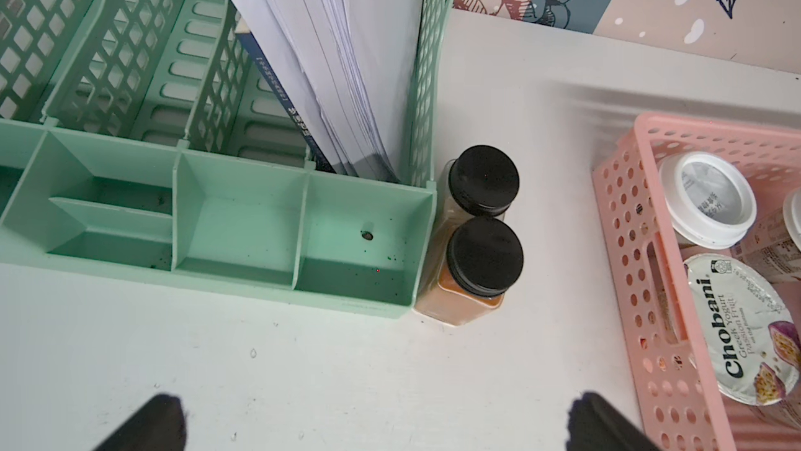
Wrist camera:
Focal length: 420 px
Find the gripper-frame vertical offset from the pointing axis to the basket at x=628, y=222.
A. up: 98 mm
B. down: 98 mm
B. down: 98 mm
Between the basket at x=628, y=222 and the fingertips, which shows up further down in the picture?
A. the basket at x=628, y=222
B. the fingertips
B. the fingertips
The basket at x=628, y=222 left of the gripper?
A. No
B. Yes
A. No
